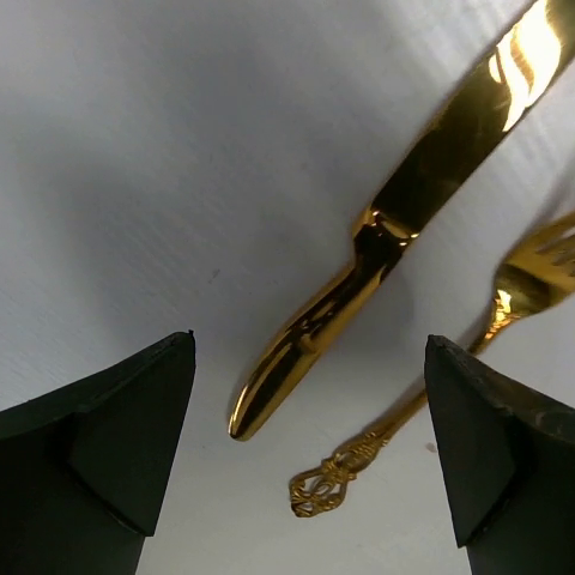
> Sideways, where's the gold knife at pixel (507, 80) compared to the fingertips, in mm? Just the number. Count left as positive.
-55
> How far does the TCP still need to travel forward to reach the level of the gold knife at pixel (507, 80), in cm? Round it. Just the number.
4
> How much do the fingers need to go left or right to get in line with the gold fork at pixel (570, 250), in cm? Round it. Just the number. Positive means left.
-8
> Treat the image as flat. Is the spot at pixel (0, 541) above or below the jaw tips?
below
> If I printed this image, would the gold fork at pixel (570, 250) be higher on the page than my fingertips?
yes
